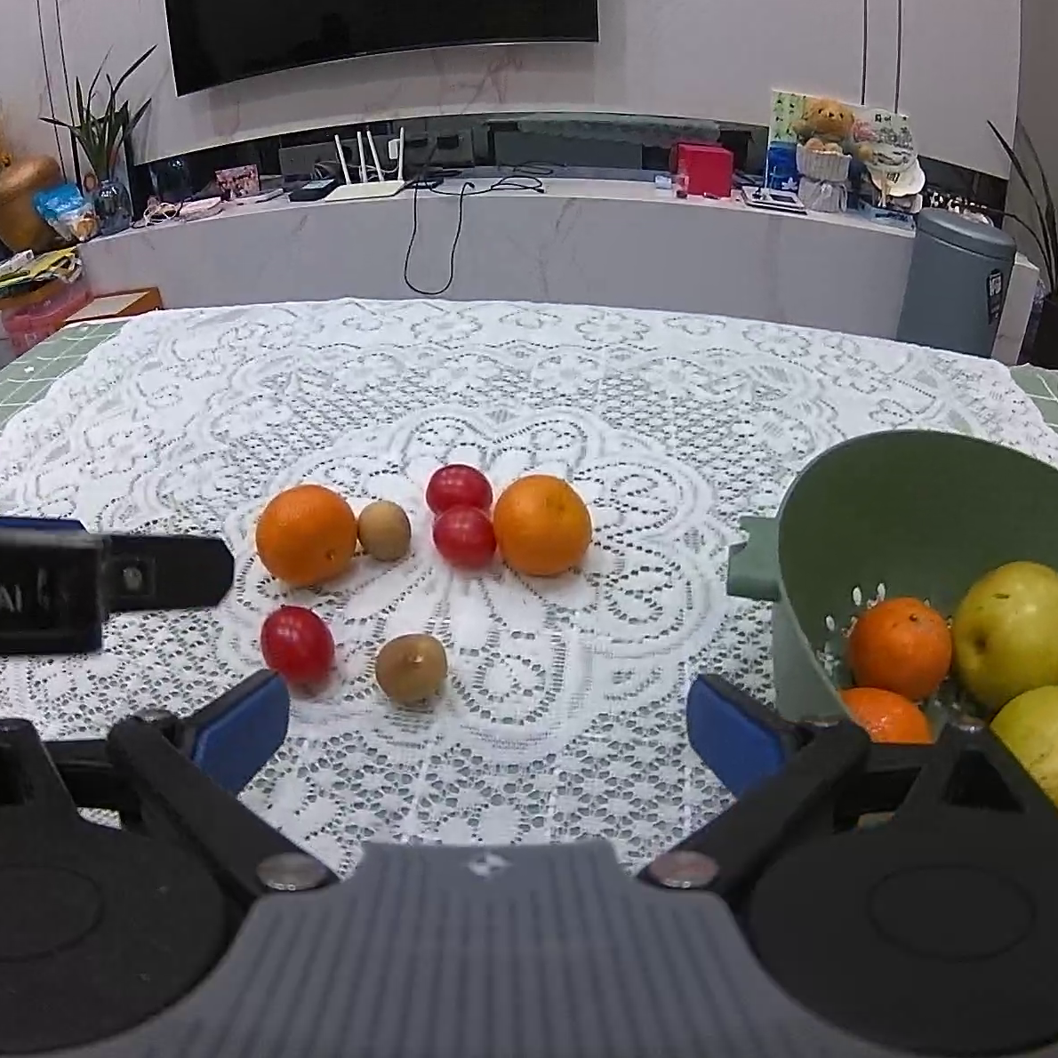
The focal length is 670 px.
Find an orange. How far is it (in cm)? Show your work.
Location: (304, 526)
Endpoints: (255, 535), (356, 535)
Span in pixels = 356 - 255 = 101 px
True span: about 4.6 cm
Distance from the camera = focal length * true span / span in pixels = 670 * 4.6 / 101 = 30.5 cm
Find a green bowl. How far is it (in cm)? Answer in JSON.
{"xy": [917, 514], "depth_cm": 24.5}
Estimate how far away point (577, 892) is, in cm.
4.9
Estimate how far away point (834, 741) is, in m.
0.081
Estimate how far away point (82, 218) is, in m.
1.689
